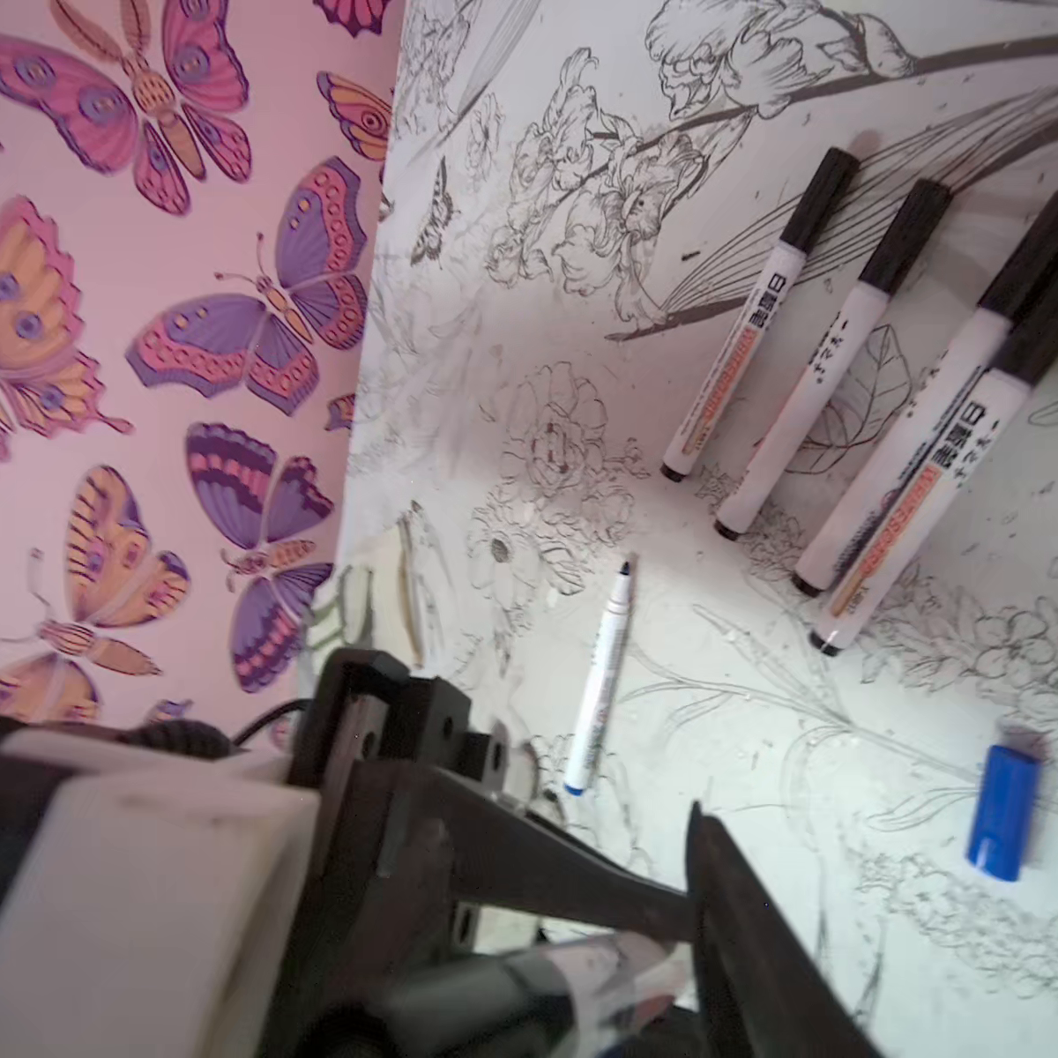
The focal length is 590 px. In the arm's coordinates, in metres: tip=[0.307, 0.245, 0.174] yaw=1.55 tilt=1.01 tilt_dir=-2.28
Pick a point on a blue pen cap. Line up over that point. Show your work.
Blue pen cap: pixel (1006, 811)
Where the gripper would land: (954, 720)
Offset right in the image ~ 0.015 m
Offset up in the image ~ -0.021 m
Image right, in the arm's axes = (cos(yaw), sin(yaw)) = (cos(1.55), sin(1.55)) = (0.021, 1.000)
Image up, in the arm's axes = (-sin(yaw), cos(yaw)) = (-1.000, 0.021)
Move = offset right * image right + offset up * image up = 0.015 * (0.021, 1.000) + (-0.021) * (-1.000, 0.021) = (0.021, 0.015) m
New position = tip + move = (0.307, 0.245) + (0.021, 0.015) = (0.328, 0.260) m
Length of the move = sqrt(0.021**2 + 0.015**2) = 0.026 m
Lined up to begin with (within 0.02 m)? 0.026 >= 0.02, so no
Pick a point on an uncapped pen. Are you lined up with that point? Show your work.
Uncapped pen: pixel (600, 679)
Where the gripper would land: (954, 720)
Offset right in the image ~ -0.163 m
Offset up in the image ~ -0.005 m, ignoring height (the point only appears above the landing spot because of the viewpoint)
Image right, in the arm's axes = (cos(yaw), sin(yaw)) = (cos(1.55), sin(1.55)) = (0.021, 1.000)
Image up, in the arm's axes = (-sin(yaw), cos(yaw)) = (-1.000, 0.021)
Move = offset right * image right + offset up * image up = -0.163 * (0.021, 1.000) + (-0.005) * (-1.000, 0.021) = (0.002, -0.163) m
New position = tip + move = (0.307, 0.245) + (0.002, -0.163) = (0.309, 0.082) m
Length of the move = sqrt(0.002**2 + (-0.163)**2) = 0.163 m
Lined up (within 0.02 m)? 0.163 >= 0.02, so no
